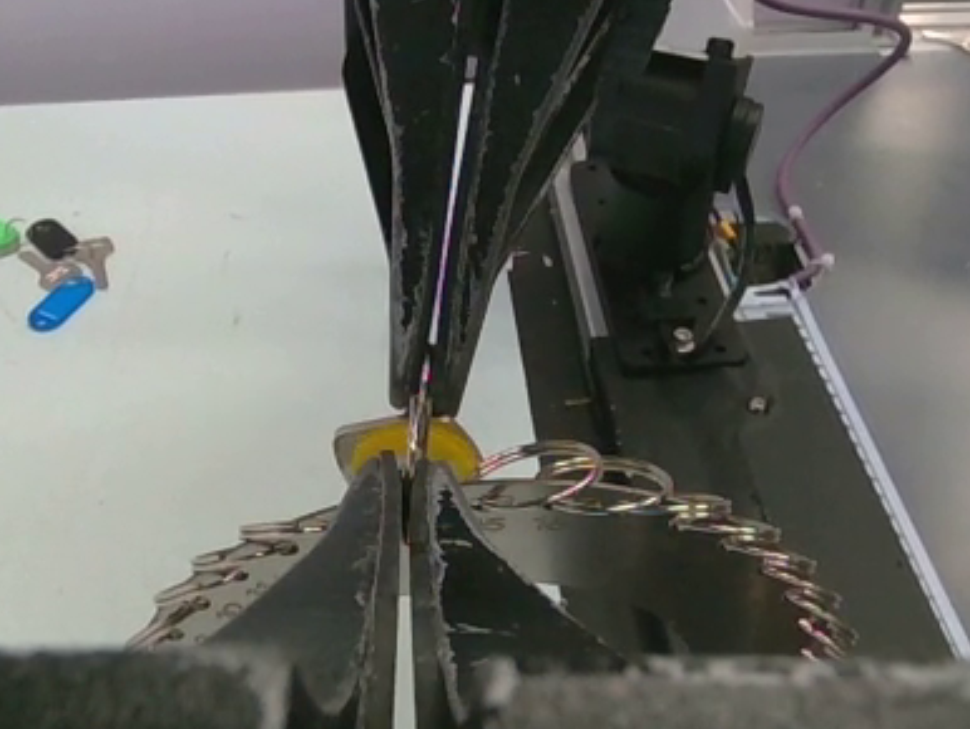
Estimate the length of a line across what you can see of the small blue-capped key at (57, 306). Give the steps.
True size ≈ 4.6 cm
Edge pixels: (35, 328), (87, 277)
Size in the image = √((87 - 35)² + (328 - 277)²) = 73 px
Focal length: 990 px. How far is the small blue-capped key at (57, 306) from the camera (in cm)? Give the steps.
Distance from the camera = focal length · true size / size in the image = 990 · 4.6 / 73 = 62.4 cm
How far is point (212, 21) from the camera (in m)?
0.81
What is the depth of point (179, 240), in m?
0.64
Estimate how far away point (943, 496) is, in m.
0.47
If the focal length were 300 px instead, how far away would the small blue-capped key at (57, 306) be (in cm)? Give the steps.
Distance from the camera = focal length · true size / size in the image = 300 · 4.6 / 73 = 18.9 cm
